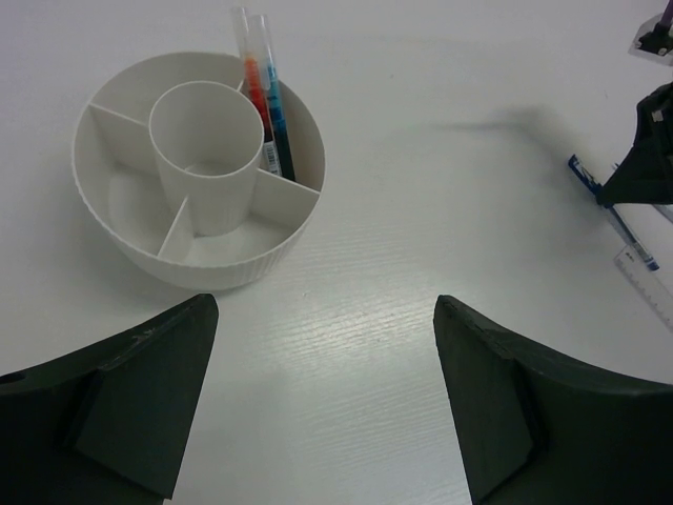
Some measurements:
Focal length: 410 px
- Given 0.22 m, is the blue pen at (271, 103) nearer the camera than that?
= Nope
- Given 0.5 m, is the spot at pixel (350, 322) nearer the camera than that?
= Yep
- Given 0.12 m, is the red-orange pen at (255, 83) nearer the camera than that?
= Nope
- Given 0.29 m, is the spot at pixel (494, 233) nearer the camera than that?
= Nope
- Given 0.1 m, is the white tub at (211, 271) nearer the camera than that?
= Nope
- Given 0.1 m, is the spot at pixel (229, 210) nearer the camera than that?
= Nope
